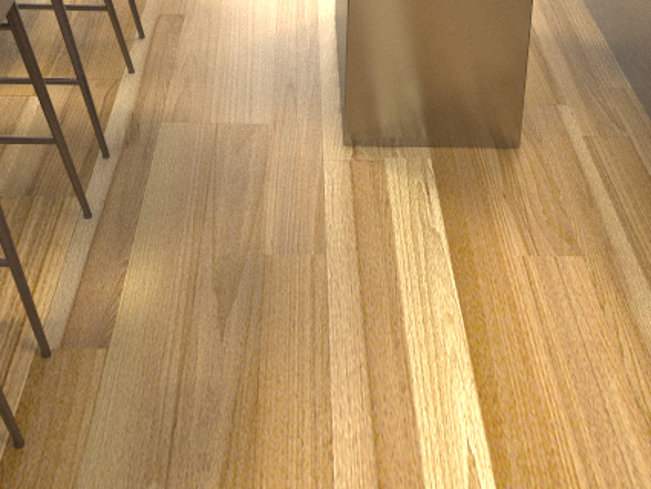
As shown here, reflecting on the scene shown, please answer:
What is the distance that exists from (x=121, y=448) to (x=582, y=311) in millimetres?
678

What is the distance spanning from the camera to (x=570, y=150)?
7.87ft

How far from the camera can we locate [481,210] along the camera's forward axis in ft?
7.20

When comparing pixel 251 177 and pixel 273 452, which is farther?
pixel 251 177

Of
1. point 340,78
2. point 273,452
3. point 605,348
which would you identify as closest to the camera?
point 273,452

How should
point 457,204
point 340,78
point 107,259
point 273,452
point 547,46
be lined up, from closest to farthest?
point 273,452
point 107,259
point 457,204
point 340,78
point 547,46

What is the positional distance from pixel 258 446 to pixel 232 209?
1.98ft

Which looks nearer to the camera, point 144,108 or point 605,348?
point 605,348

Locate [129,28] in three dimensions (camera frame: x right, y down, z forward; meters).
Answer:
(-0.41, -0.46, 2.88)

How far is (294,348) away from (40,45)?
1.21 metres

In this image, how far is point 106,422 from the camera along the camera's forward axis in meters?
1.70

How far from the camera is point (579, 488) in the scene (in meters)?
1.59

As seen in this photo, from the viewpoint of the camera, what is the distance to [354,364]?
1813mm

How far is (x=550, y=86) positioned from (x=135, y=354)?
3.86 feet

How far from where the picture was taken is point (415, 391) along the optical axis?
1.76 meters

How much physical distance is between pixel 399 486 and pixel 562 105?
1.18 meters

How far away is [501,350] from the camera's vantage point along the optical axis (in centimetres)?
184

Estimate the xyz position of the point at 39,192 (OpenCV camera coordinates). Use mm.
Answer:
(-455, -86, 2223)

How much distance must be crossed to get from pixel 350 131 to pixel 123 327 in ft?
2.18

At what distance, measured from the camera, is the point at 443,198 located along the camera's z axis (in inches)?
87.8

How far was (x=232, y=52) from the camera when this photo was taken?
278cm

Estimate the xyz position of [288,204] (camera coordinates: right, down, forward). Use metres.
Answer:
(-0.06, -0.06, 2.20)

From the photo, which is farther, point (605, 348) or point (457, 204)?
point (457, 204)
